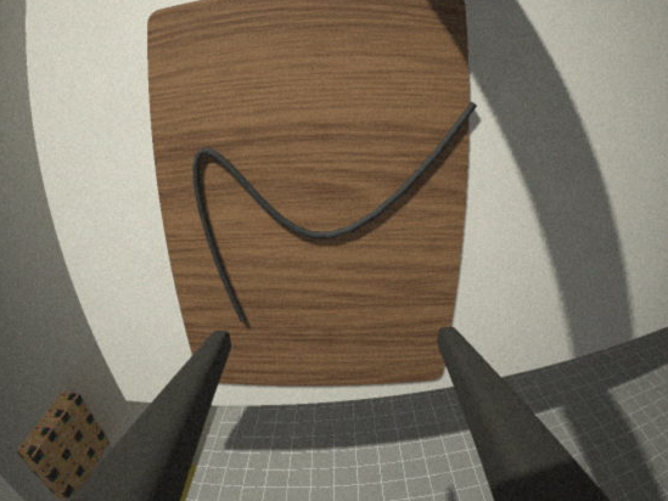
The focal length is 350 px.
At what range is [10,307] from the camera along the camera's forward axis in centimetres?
136.6

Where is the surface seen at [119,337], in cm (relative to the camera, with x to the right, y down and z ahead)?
(-25.1, 10.3, 35.2)

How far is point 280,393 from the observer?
0.38 metres

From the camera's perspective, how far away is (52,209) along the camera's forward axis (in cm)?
29.7

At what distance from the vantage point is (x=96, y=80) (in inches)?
9.96

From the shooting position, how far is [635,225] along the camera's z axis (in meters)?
0.31

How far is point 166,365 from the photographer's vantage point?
364mm

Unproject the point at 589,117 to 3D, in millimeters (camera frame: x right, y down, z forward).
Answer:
(254, -131, 267)

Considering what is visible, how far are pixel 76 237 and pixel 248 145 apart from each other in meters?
0.22

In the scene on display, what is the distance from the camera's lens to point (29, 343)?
1.45 m

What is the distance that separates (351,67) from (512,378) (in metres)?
0.73

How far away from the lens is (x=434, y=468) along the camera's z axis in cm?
51.9

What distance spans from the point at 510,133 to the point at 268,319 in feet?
0.95

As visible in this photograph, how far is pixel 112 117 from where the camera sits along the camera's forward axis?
267 mm

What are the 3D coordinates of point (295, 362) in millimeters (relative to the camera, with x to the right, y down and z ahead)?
(-41, 119, 356)
